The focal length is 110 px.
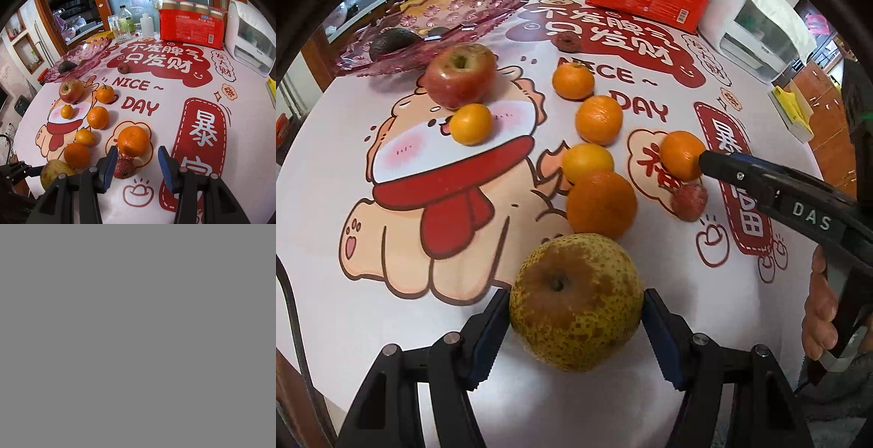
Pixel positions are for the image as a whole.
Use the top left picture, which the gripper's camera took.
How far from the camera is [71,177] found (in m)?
0.062

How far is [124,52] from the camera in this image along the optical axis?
0.366 meters

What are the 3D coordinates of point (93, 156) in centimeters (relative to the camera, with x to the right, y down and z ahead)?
(-7.9, 7.7, 16.7)

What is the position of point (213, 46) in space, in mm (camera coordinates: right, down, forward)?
(325, -294, 322)

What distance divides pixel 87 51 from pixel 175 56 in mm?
355

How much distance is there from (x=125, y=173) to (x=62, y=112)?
0.197 m

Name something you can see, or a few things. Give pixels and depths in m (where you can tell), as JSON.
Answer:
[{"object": "white appliance", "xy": [251, 38]}, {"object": "wrinkled red fruit", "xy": [123, 169], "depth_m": 0.127}, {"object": "pink glass fruit tray", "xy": [83, 56]}, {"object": "dried red fruit", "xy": [123, 67], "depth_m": 0.265}, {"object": "red package", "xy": [192, 24]}, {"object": "avocado", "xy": [65, 66], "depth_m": 0.299}]

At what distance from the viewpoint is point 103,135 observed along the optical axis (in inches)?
7.41

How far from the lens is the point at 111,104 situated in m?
0.227

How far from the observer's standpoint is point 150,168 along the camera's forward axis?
0.476ft

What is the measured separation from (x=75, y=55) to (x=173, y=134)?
1.616 feet

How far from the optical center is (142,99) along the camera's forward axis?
8.65 inches

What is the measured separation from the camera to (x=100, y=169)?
7.4 centimetres

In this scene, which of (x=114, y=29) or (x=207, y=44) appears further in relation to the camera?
(x=114, y=29)

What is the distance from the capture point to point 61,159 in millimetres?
170

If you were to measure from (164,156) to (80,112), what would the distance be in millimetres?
215

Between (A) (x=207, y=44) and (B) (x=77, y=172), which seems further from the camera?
(A) (x=207, y=44)

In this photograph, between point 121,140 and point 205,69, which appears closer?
point 121,140
